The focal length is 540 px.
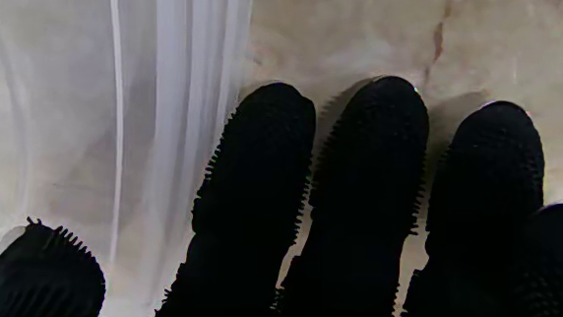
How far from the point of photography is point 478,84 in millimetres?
99

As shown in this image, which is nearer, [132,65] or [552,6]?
[552,6]

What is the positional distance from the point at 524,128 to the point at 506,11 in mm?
21

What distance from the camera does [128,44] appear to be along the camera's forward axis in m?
0.106

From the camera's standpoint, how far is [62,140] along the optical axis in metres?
0.125

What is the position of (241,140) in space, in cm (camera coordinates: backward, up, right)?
(-10.1, 0.3, -0.7)

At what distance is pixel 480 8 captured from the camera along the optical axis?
91 millimetres

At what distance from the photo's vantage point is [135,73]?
11.0 centimetres

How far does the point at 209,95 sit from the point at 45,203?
62 mm

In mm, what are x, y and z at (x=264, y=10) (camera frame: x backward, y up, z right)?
(-97, 26, -3)

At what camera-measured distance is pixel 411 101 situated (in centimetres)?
10.1

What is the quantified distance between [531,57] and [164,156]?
3.05 inches

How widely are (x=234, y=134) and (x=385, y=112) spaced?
0.028 metres

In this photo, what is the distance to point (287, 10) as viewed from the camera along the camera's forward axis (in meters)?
0.097

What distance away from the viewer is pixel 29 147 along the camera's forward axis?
12.9cm

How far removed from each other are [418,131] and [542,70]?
0.93 inches

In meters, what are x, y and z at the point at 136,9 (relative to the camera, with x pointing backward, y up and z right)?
(-0.101, 0.028, -0.027)

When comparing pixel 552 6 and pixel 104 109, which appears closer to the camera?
pixel 552 6

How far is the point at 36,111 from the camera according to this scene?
0.398 ft

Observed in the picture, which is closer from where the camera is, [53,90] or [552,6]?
[552,6]
